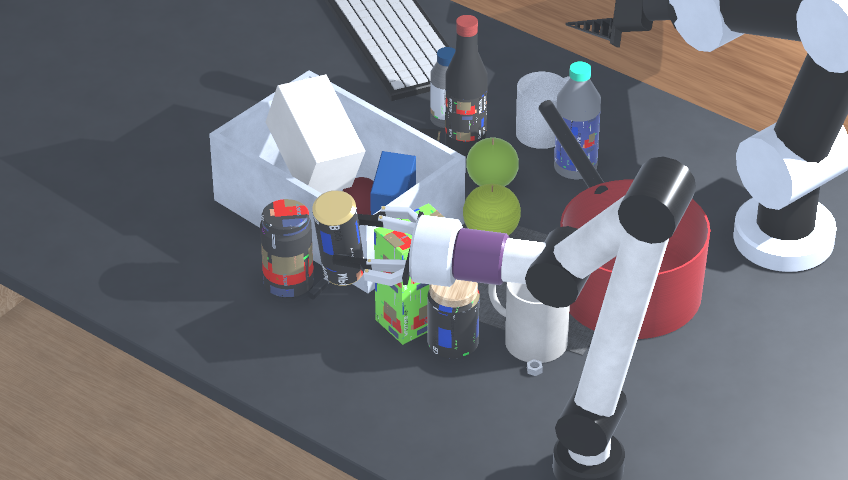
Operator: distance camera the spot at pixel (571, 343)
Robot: 3.27 m
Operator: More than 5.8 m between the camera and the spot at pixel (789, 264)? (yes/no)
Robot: no
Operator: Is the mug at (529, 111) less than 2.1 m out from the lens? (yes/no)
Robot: no
